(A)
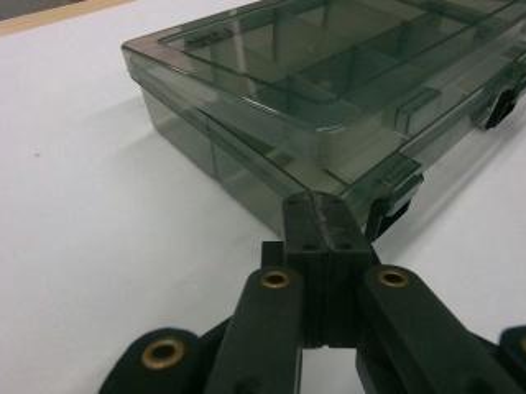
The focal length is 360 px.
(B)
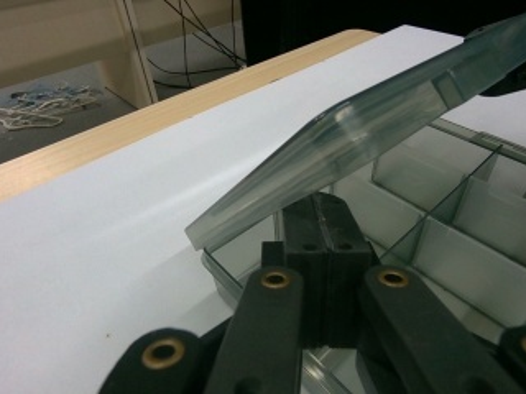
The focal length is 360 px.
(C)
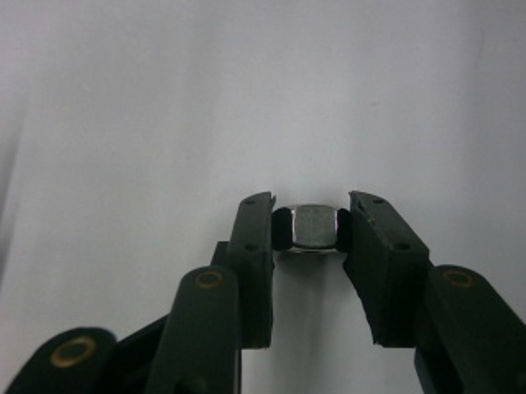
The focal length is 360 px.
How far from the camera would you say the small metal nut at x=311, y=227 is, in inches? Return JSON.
{"result_in": 3.2}

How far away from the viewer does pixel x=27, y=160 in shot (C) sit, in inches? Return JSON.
{"result_in": 5.1}

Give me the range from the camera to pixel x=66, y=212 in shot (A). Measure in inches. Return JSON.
{"result_in": 6.4}

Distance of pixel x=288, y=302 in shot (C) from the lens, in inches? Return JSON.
{"result_in": 4.4}

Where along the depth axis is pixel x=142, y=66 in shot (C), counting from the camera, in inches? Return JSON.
{"result_in": 5.2}

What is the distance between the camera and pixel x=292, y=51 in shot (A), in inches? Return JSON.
{"result_in": 8.6}

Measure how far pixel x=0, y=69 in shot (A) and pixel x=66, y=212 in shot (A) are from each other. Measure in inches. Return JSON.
{"result_in": 6.1}

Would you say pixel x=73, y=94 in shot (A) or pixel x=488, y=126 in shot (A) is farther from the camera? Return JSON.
{"result": "pixel x=73, y=94 in shot (A)"}

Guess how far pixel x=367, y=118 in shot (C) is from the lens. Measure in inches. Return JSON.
{"result_in": 4.8}

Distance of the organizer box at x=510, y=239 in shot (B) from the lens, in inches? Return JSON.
{"result_in": 7.9}

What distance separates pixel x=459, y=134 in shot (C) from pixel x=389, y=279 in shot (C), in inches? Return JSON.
{"result_in": 3.0}

